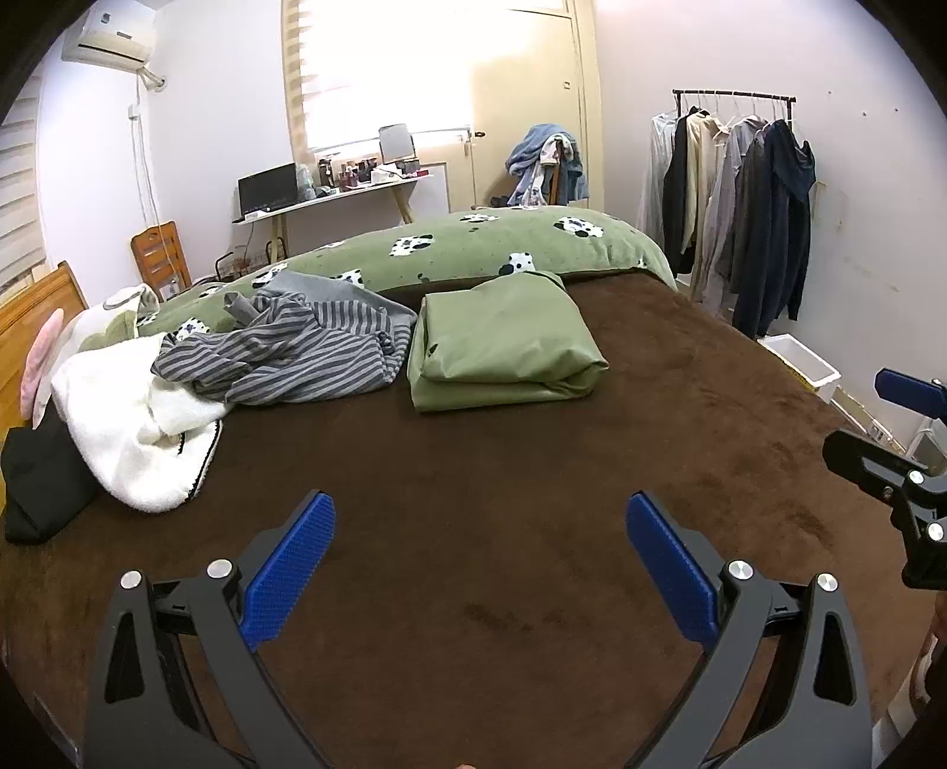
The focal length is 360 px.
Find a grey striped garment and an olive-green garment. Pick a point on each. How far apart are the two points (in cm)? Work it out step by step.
Grey striped garment: at (317, 351), depth: about 57.6 cm
Olive-green garment: at (508, 340), depth: about 50.8 cm
Gap in the image plane: about 31.6 cm
Depth gap = 57.6 - 50.8 = 6.8 cm
Straight-line distance = sqrt(gap in the image plane^2 + depth gap^2) = sqrt(31.6^2 + 6.8^2) = 32.3 cm
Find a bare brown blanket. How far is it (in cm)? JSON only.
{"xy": [481, 615], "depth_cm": 26.8}
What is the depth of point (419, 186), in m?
1.892
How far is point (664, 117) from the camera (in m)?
1.013
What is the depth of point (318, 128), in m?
1.505
